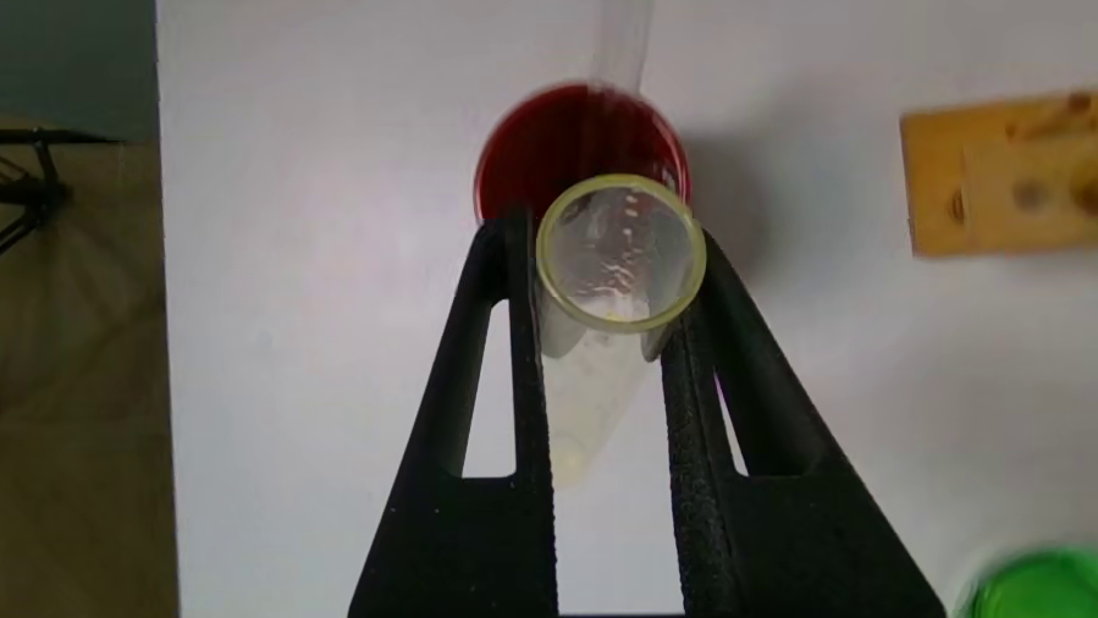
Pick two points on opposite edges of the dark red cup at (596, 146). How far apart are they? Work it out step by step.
Physical size ~ 7.6 cm
Edge pixels: (479, 161), (677, 136)
Size in pixels = sqrt((677 - 479)**2 + (161 - 136)**2) = 200 px
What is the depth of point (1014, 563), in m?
0.330
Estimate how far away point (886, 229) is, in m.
0.353
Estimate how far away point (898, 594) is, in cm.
6.8
